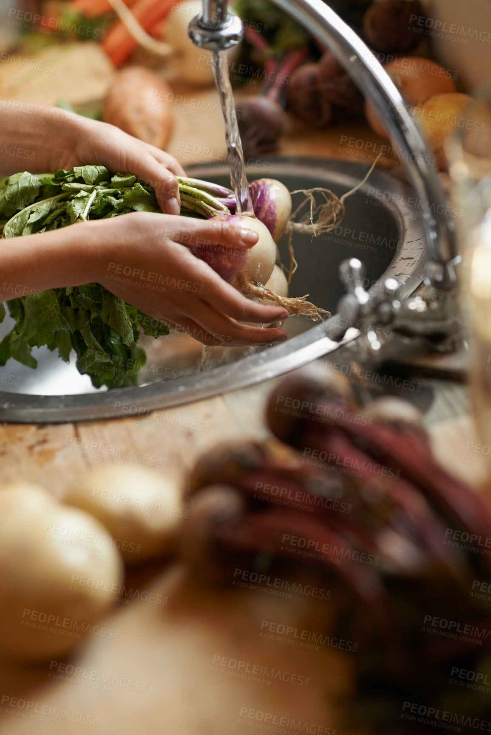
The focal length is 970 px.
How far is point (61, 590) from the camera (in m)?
0.540
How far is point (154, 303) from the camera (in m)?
0.757
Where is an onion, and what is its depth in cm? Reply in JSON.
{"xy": [412, 85], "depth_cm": 94.2}
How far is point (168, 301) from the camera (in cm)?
74.8
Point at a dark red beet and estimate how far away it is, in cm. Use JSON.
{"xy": [308, 98], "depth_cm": 106.1}
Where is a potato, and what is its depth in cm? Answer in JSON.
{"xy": [132, 508], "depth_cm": 57.3}
